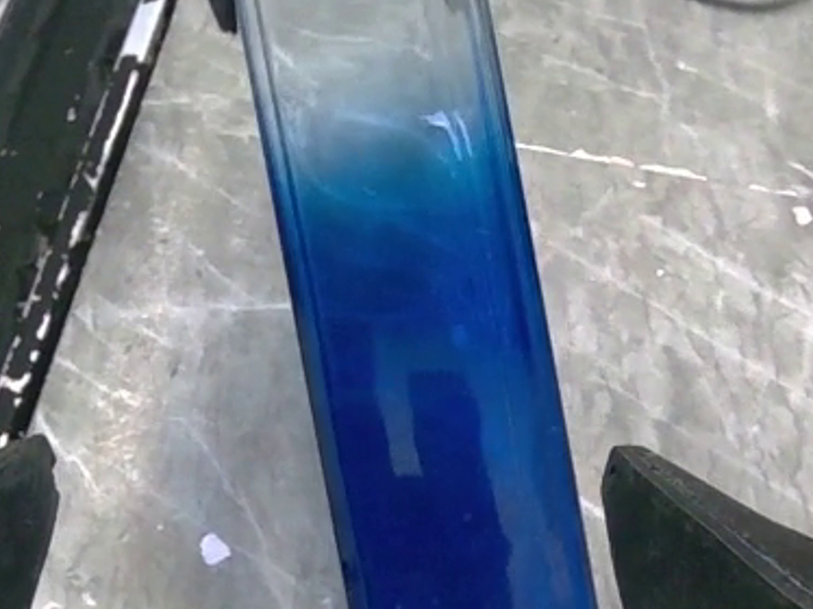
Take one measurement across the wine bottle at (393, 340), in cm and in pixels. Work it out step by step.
Actual size ≈ 5.8 cm
Opposite edges: (302, 358), (544, 312)
Size in the image = √((544 − 302)² + (358 − 312)²) = 246 px
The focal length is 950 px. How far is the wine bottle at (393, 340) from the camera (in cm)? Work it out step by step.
Depth = focal length × actual size ÷ size in the image = 950 × 5.8 ÷ 246 = 22.4 cm
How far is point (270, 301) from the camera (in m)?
0.34
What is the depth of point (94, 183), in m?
0.35
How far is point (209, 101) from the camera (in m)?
0.37
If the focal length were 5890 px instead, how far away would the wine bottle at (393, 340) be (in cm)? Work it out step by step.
Depth = focal length × actual size ÷ size in the image = 5890 × 5.8 ÷ 246 = 138.9 cm
